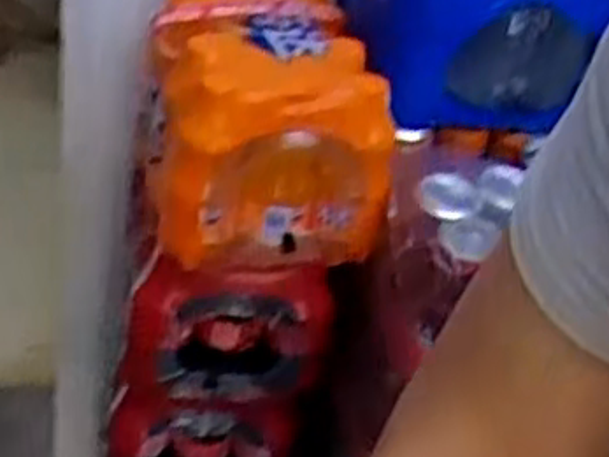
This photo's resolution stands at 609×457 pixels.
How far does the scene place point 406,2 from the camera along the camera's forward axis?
0.902 metres

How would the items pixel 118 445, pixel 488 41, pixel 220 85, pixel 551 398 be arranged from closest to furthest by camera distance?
pixel 551 398 → pixel 220 85 → pixel 488 41 → pixel 118 445

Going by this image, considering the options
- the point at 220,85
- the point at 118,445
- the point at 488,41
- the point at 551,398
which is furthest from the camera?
the point at 118,445

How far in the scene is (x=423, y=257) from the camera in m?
0.812

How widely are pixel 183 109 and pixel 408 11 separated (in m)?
0.222

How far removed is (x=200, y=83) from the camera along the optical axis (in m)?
0.824

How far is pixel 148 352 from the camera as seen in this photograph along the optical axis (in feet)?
3.051

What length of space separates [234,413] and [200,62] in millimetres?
363

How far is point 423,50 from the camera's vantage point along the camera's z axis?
0.900 metres

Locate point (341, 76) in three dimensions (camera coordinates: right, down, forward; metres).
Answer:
(0.030, -0.124, 0.860)

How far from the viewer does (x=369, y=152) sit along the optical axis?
2.825 feet

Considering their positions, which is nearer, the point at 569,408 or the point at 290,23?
the point at 569,408

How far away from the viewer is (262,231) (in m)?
0.862

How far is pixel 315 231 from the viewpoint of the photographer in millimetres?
883

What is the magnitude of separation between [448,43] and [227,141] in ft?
0.735

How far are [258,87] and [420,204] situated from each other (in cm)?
16.7

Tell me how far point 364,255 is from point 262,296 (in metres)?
0.098

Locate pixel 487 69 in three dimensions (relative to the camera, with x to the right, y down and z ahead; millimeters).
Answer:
(158, -138, 928)

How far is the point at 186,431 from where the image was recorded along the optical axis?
1008mm

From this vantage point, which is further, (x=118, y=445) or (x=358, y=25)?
(x=118, y=445)

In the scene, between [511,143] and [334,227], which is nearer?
[334,227]

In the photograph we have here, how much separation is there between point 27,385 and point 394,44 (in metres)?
1.013

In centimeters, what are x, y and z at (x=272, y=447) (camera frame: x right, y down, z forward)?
(-3.3, 22.6, 106.9)
